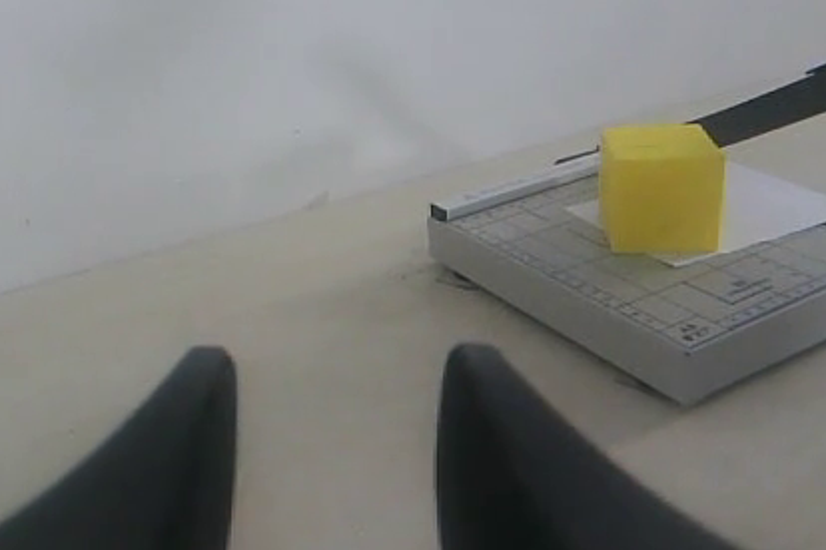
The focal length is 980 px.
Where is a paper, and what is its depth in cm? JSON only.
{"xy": [765, 206], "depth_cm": 63.5}
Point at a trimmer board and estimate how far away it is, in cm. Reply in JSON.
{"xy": [691, 329], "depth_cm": 50.7}
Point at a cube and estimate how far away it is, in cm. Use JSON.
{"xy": [659, 170], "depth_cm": 56.8}
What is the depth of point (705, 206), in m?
0.573
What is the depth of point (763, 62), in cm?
98.3
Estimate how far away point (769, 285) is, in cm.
54.1
